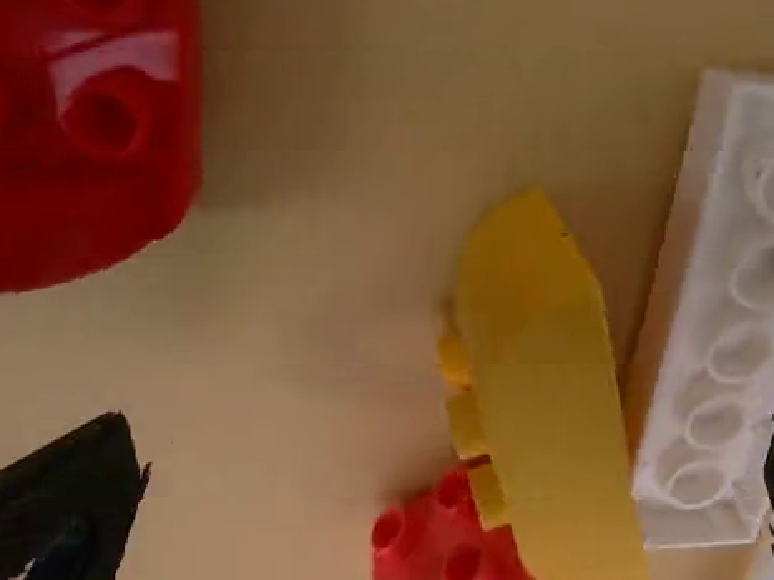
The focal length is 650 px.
Horizontal and vertical move so the jaws point at the white studded block at pixel (769, 304)? In cm, please. Roughly is fine. Don't use digits.
Answer:
right five centimetres and up one centimetre
How far must the end effector move forward until its tips are level with the white studded block at pixel (769, 304)? In cm, please. Roughly is fine. Don't use digits.
Answer:
two centimetres
For the fingers to point straight at the small red block at pixel (455, 562), how much horizontal and vertical travel is needed? In cm, please. Roughly is fine. Don't use digits.
Answer:
right zero centimetres and down four centimetres
Does reaching the yellow sloped block at pixel (547, 389) mean moving the hand left or right?
Answer:
right
From where this photo was taken, how far away is the yellow sloped block at pixel (547, 389)? In cm, please. Roughly is fine. Don't use digits.
Answer:
nine centimetres
